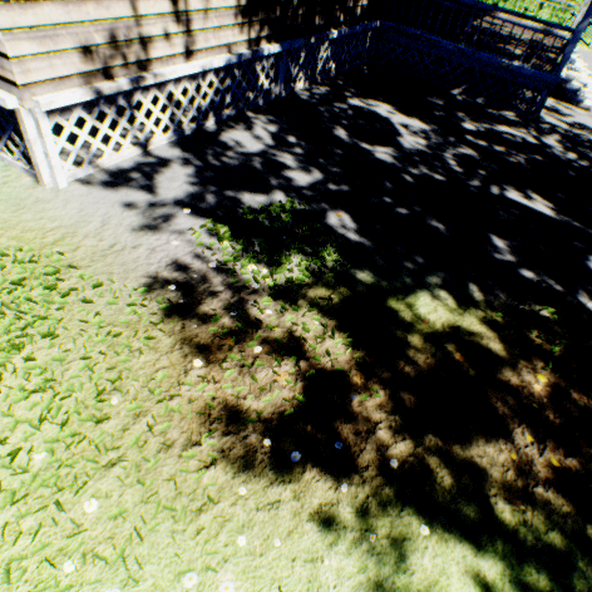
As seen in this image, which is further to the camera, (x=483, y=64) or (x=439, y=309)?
(x=483, y=64)

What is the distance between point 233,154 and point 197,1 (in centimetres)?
202

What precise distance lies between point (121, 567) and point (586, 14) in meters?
12.7

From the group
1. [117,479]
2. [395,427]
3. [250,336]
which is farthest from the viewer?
[250,336]

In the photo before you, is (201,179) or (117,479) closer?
(117,479)

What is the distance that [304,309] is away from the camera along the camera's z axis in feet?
14.1

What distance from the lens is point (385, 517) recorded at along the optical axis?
2.91m

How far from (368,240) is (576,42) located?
8507 mm

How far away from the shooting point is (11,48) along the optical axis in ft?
13.4

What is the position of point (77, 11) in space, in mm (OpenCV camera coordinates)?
(-2277, -2988, 4415)

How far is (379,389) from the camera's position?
12.1 feet

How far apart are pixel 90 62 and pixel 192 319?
10.8 feet

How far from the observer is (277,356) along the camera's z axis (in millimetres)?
3812

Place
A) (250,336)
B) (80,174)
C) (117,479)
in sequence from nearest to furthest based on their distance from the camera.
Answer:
(117,479) < (250,336) < (80,174)

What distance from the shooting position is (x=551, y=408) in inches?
148

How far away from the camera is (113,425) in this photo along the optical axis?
318 cm

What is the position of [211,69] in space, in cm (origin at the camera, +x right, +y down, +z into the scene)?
(-133, -364, 657)

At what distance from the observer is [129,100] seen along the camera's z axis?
557 centimetres

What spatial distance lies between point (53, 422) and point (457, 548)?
3.07 m

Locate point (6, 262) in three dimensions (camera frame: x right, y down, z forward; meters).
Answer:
(-2.84, -0.33, 4.23)

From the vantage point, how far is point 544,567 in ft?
9.10

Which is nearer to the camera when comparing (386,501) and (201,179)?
(386,501)

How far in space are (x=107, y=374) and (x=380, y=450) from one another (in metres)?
2.35
